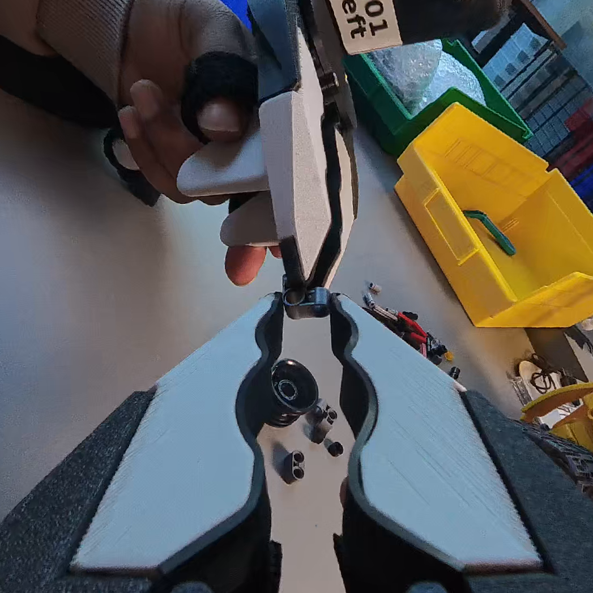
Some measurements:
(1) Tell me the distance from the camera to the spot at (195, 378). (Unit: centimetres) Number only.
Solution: 9.8
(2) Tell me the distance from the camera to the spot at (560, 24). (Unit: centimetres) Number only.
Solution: 510.7
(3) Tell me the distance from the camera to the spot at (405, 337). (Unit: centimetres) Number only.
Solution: 34.9
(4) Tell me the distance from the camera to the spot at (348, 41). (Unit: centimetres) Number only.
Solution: 24.5
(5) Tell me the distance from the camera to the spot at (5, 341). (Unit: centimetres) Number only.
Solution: 18.1
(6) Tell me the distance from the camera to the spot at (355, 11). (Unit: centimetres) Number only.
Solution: 23.1
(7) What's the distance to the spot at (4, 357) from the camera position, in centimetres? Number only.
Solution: 17.7
